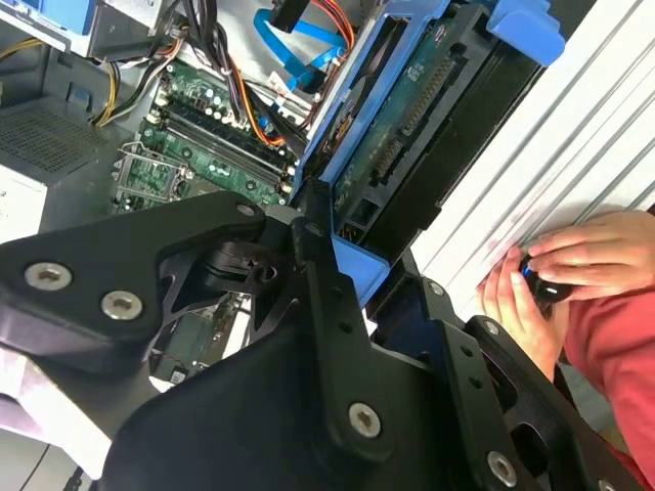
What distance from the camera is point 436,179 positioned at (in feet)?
0.392

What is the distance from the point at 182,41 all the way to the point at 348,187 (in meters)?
0.316

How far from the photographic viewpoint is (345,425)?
0.061 m

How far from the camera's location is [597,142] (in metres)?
0.430

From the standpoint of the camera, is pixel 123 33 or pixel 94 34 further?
pixel 123 33

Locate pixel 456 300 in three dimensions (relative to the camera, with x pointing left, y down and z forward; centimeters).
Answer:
(-17.3, 7.5, 53.5)

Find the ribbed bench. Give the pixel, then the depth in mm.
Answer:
(573, 133), 426 mm

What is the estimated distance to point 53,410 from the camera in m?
0.062

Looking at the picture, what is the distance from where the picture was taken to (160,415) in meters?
0.057

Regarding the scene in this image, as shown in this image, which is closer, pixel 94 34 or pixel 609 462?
pixel 609 462

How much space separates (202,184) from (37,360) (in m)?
0.406

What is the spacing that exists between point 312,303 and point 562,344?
529mm

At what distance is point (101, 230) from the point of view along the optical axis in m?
0.078

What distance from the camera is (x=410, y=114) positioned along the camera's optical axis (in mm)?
116

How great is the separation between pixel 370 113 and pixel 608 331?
0.648m

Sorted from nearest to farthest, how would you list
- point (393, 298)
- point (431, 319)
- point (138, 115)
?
1. point (431, 319)
2. point (393, 298)
3. point (138, 115)

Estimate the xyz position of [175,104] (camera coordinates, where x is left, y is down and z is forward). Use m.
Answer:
(0.148, -0.137, 0.400)

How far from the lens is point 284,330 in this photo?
83mm
